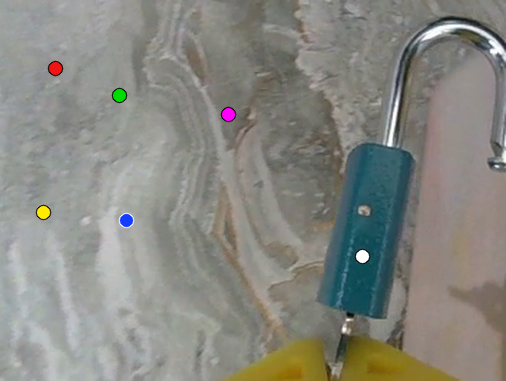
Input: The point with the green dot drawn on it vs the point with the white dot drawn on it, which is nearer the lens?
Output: The point with the white dot drawn on it.
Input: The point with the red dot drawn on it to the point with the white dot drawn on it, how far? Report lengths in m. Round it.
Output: 0.12 m.
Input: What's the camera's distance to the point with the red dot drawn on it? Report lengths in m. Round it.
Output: 0.17 m.
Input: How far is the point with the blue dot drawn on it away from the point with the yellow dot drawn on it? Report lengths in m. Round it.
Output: 0.02 m.
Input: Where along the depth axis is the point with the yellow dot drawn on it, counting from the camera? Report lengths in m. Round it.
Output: 0.16 m.
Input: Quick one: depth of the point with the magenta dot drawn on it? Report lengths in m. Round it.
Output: 0.17 m.
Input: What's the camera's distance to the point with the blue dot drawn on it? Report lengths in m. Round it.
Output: 0.17 m.
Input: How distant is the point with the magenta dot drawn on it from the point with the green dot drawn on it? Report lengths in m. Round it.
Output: 0.03 m.
